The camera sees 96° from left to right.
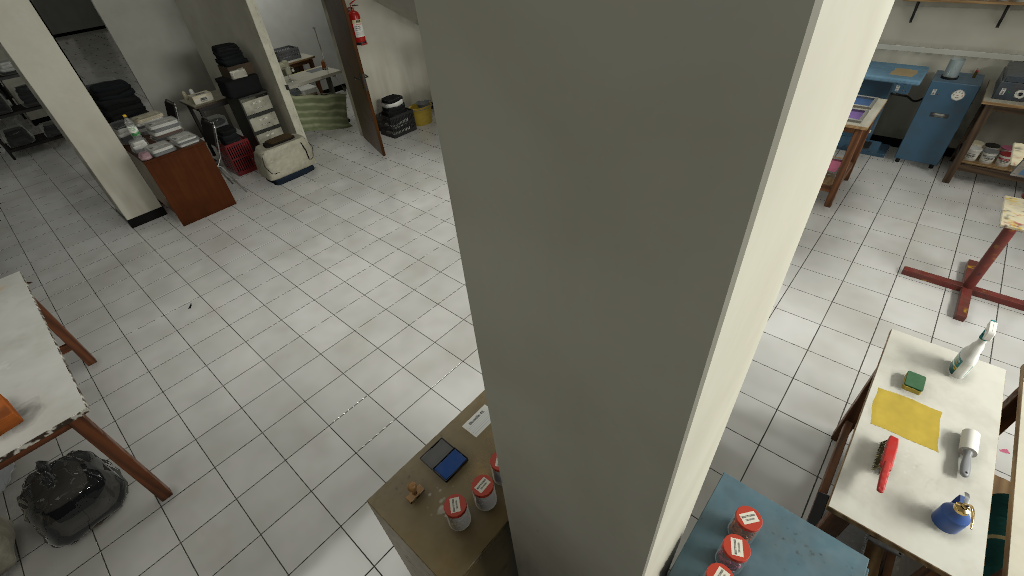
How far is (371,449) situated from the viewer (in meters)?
2.864

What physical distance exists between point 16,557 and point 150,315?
2.001 metres

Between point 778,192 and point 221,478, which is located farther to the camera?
point 221,478

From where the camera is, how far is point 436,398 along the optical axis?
3.123 meters

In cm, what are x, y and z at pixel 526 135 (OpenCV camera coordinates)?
(1.7, -17.4, 52.6)

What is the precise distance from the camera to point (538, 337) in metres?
0.739

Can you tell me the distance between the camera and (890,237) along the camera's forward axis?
4091 mm

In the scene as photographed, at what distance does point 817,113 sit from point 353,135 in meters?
7.342

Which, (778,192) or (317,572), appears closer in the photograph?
(778,192)

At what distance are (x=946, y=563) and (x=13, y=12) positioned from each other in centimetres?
707.0

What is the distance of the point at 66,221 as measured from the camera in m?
5.497

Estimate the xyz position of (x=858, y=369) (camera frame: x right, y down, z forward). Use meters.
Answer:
(2.294, 0.540, 3.048)

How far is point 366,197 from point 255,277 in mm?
1595

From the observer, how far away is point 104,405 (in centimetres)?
329.2

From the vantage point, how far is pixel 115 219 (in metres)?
5.443

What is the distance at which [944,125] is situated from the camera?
183.89 inches

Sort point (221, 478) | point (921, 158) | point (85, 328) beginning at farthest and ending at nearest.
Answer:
point (921, 158) > point (85, 328) > point (221, 478)

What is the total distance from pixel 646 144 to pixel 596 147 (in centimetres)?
5.6

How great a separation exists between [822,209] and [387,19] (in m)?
5.938

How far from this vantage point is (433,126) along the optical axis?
6.970m

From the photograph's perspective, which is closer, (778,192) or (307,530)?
(778,192)

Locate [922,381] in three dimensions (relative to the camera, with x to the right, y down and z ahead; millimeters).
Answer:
(1745, 397, 1957)

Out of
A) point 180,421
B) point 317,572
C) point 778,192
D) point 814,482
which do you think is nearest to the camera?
point 778,192
